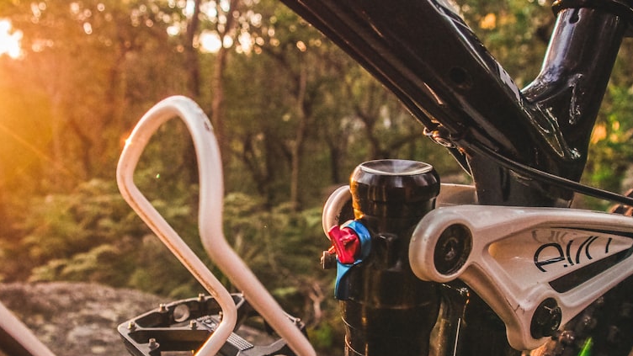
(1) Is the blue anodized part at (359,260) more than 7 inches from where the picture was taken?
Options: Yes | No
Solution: Yes
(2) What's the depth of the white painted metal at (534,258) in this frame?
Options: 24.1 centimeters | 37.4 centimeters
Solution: 37.4 centimeters
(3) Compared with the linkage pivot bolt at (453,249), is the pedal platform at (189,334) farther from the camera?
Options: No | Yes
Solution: Yes
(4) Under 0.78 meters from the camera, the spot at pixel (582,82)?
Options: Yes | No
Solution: Yes
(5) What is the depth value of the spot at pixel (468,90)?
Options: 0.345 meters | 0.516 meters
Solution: 0.345 meters
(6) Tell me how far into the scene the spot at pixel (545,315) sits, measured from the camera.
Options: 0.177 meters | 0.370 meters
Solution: 0.370 meters
